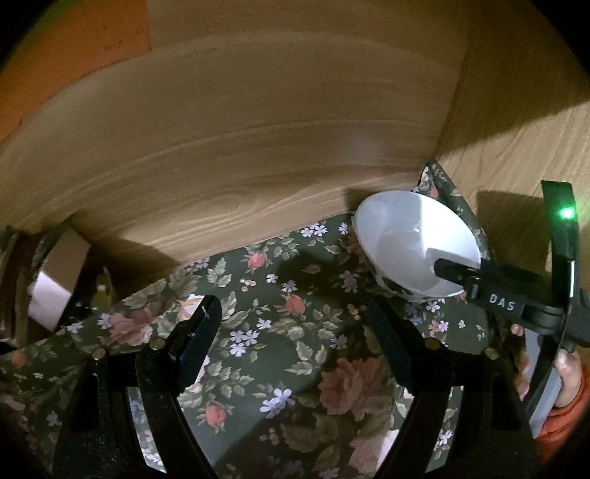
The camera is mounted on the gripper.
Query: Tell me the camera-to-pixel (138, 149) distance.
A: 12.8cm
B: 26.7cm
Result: A
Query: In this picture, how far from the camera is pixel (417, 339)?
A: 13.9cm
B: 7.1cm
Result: B
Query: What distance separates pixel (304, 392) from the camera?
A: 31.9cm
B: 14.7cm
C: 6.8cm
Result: B
